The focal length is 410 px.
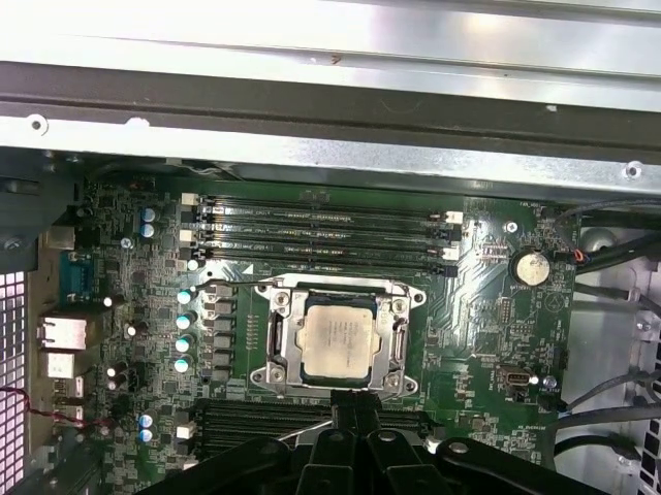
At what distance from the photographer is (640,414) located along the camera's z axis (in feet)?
0.650

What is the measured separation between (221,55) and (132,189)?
0.330 ft

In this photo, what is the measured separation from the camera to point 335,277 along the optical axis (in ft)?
0.813

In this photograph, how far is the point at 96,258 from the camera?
0.246 meters

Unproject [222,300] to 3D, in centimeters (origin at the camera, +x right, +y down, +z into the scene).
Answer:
(-6.5, 2.9, 24.5)

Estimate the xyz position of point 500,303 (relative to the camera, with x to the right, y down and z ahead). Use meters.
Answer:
(0.106, 0.032, 0.253)

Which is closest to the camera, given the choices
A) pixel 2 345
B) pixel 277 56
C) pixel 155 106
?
pixel 155 106

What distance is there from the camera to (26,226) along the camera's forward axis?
17.8 centimetres

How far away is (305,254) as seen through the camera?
0.247 metres

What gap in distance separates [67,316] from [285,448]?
0.576 ft

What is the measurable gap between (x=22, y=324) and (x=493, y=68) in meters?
0.313

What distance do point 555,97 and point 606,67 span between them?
3.7 cm

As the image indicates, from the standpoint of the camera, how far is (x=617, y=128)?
0.094 meters

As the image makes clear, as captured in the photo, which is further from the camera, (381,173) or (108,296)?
(108,296)

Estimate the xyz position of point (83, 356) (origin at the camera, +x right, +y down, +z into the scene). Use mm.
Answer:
(-141, 59, 231)

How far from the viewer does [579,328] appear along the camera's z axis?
10.62 inches

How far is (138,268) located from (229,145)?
183 mm

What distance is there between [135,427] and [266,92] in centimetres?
24.5

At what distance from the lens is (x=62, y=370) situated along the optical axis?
22.3 cm

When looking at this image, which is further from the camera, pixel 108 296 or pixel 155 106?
pixel 108 296

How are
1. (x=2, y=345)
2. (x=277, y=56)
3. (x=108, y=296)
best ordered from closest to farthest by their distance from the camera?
(x=2, y=345)
(x=108, y=296)
(x=277, y=56)

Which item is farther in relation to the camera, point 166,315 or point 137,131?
point 166,315

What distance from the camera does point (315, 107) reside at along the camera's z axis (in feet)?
0.303
